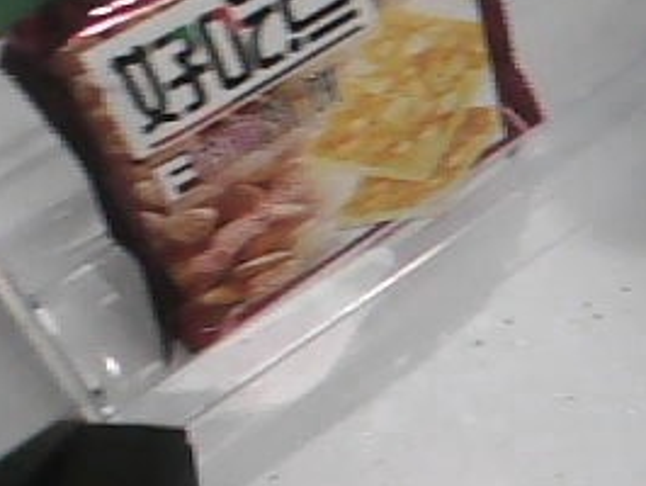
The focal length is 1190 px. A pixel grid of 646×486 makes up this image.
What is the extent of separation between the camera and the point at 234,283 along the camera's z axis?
37.2 cm

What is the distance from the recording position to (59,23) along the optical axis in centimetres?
32.2

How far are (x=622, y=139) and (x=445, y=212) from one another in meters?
0.073

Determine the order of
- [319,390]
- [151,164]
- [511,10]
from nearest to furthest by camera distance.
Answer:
[151,164] → [319,390] → [511,10]

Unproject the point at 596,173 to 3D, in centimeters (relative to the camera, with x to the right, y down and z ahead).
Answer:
(9.9, -2.5, 42.3)

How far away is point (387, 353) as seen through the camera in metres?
0.395

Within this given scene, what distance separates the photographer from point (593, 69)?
1.471 feet

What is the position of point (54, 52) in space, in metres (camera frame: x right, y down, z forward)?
(-0.067, -0.048, 0.315)

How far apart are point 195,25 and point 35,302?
0.460 ft

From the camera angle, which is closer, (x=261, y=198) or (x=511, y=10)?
(x=261, y=198)

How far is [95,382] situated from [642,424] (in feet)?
0.584

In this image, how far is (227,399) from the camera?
1.291ft

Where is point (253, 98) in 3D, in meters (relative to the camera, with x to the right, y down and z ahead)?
(-0.019, -0.041, 0.342)

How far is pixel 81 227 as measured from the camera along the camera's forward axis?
1.438ft

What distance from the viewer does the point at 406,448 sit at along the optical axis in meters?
0.376

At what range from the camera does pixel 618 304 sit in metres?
0.393

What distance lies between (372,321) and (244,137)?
89mm

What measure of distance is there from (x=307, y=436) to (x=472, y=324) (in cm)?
6.6

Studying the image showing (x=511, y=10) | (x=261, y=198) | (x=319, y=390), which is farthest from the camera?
(x=511, y=10)

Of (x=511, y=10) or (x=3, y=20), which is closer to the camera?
(x=3, y=20)

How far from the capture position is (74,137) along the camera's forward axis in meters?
0.331

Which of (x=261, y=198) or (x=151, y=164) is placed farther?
(x=261, y=198)

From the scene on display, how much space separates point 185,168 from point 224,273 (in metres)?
0.041
